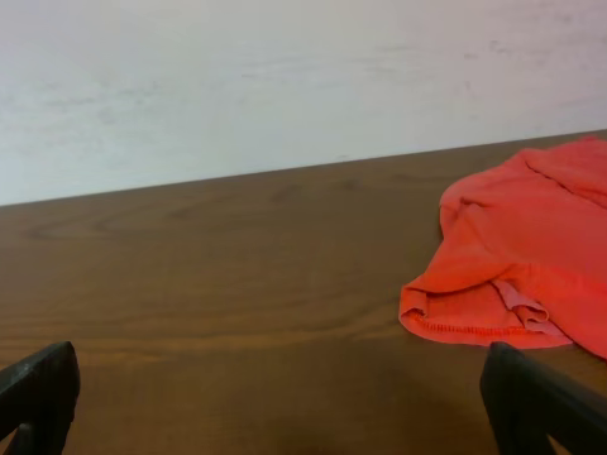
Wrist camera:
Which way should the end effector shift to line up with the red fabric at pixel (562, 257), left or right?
Right, no doubt.
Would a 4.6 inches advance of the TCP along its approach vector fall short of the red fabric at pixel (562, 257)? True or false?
true
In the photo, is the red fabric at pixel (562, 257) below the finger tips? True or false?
False.
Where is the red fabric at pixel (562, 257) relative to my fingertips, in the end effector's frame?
You'd move 9.3 inches right, 3.7 inches down and 9.0 inches forward.
